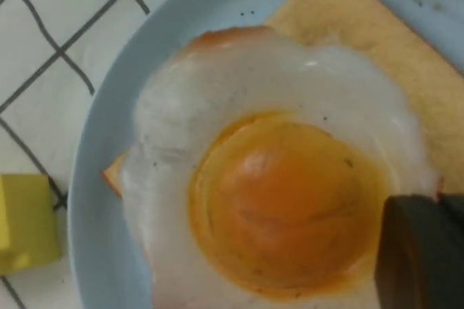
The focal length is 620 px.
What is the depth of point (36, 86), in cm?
28.6
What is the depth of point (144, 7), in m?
0.27
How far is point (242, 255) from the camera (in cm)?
12.6
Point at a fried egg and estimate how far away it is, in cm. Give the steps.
Position in the image: (273, 155)
Opposite edges: (120, 178), (438, 178)
Size in pixels = 438 - 120 = 318 px
Real size ≈ 6.7 cm
Distance from the camera = focal length * real size / size in pixels = 620 * 6.7 / 318 = 13.1 cm
